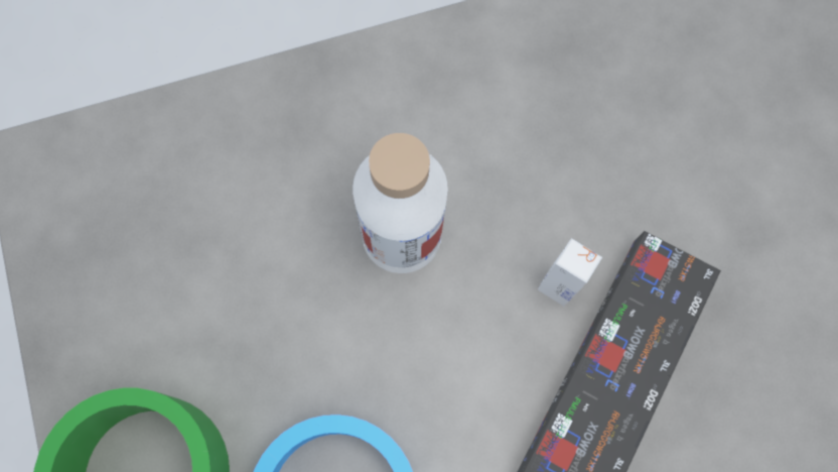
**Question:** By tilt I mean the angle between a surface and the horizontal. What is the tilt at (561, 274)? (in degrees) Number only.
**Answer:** 90

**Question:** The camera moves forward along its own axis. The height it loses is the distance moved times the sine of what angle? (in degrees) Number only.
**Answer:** 74

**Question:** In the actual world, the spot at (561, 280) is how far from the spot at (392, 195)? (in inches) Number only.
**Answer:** 5

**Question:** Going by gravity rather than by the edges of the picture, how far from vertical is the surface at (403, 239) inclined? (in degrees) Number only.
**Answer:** 0

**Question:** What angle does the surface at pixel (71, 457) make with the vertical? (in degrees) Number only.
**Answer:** 0

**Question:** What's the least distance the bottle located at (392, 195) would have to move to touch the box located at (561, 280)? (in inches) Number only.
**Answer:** 3

